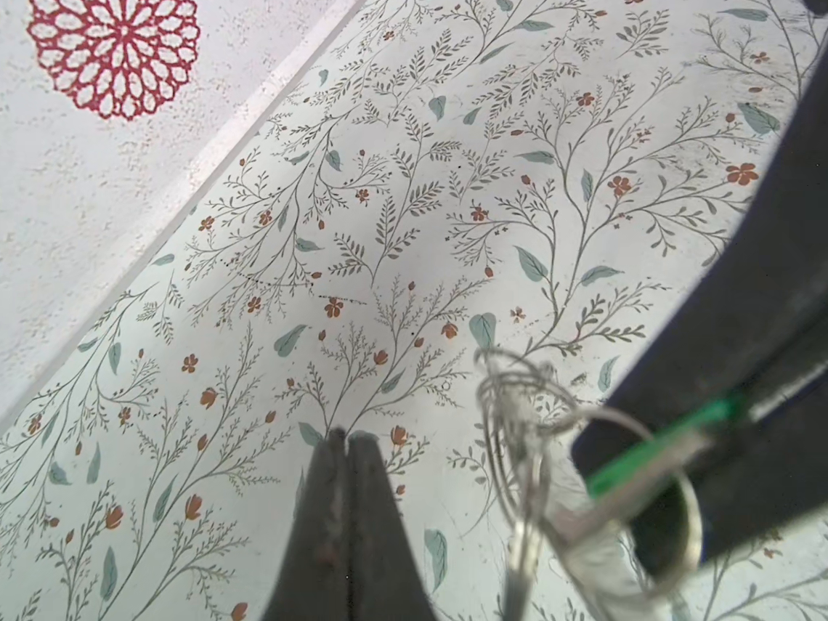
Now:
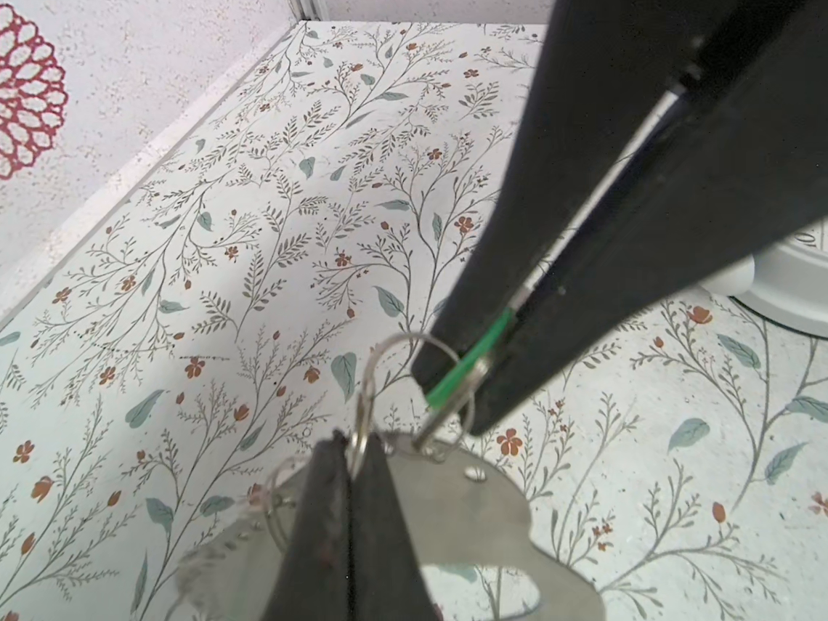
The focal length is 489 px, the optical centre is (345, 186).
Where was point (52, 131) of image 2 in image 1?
[188, 65]
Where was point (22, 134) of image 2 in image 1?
[163, 70]
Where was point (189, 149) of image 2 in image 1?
[313, 80]
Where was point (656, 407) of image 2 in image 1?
out of view
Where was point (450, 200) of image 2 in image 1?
[603, 156]
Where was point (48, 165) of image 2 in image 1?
[185, 98]
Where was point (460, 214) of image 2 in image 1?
[614, 173]
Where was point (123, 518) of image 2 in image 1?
[279, 435]
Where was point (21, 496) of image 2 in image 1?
[192, 401]
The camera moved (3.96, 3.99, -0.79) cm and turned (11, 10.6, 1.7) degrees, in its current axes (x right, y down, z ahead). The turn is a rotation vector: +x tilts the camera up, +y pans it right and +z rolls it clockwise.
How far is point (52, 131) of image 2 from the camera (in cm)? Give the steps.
In image 1: (188, 65)
Lens distortion: small
Without the rotation = (188, 65) rotated by (-11, -10.6, -1.7) degrees = (84, 162)
Shift in x = 84 - 52 = 32 px
Pixels from centre = 84 - 345 = -261 px
Depth = (focal length · move right - pixels from centre · move ahead) / shift = (489 · 3.96 - (-261) · (-0.79)) / 32 = (1936.44 - 206.19) / 32 = 1730.25 / 32 = 54.1 cm
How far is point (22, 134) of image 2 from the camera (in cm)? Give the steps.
In image 1: (163, 70)
Lens distortion: small
Without the rotation = (163, 70) rotated by (-11, -10.6, -1.7) degrees = (55, 167)
Shift in x = 55 - 22 = 33 px
Pixels from centre = 55 - 345 = -290 px
Depth = (focal length · move right - pixels from centre · move ahead) / shift = (489 · 3.96 - (-290) · (-0.79)) / 33 = (1936.44 - 229.1) / 33 = 1707.34 / 33 = 51.7 cm
